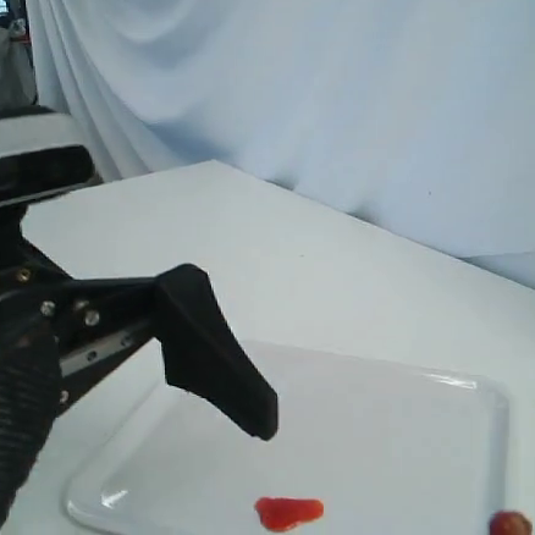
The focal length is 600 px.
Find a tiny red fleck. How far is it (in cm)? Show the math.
Pixel: (282, 516)
Edges: (259, 514), (323, 514)
Apparent size = 323 − 259 = 64 px
Real size ≈ 3.8 cm
Depth = focal length × real size / apparent size = 600 × 3.8 / 64 = 35.6 cm
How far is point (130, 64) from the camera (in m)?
1.359
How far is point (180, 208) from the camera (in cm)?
91.0
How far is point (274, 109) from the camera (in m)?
0.909
